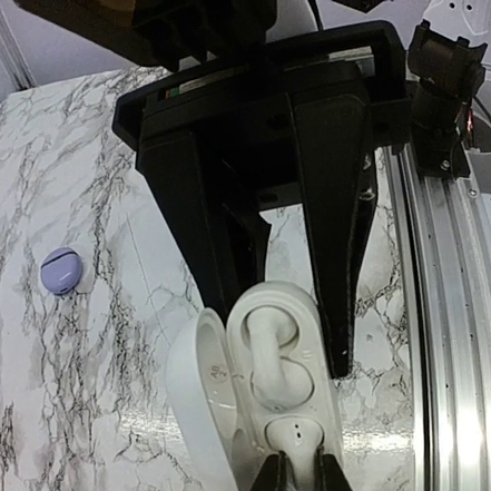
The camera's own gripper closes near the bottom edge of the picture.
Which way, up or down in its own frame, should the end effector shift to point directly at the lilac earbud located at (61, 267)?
Down

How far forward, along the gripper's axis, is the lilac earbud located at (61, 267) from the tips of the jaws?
24.5cm

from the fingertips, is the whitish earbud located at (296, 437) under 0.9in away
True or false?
True

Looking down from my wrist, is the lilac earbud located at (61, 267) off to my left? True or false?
True

